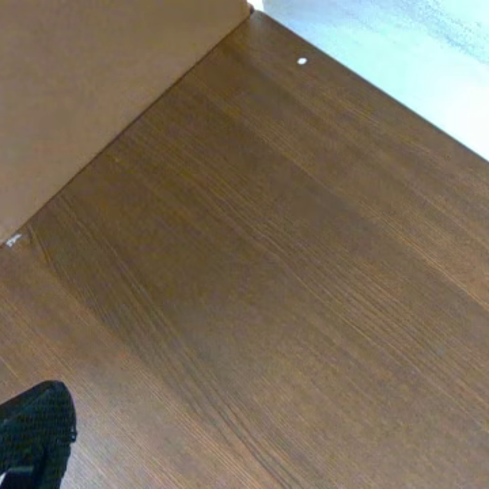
Query: With respect to the gripper, is the brown cardboard sheet @ x=4, y=83 located on the left or on the right?
Result: left
Query: Determine if the end effector, advanced 200 mm along its pointing direction, would still be short of the brown cardboard sheet @ x=4, y=83. Reply YES or NO.
Result: YES
Query: To aim the TCP right at the brown cardboard sheet @ x=4, y=83, is that up or down in the image?
Result: up
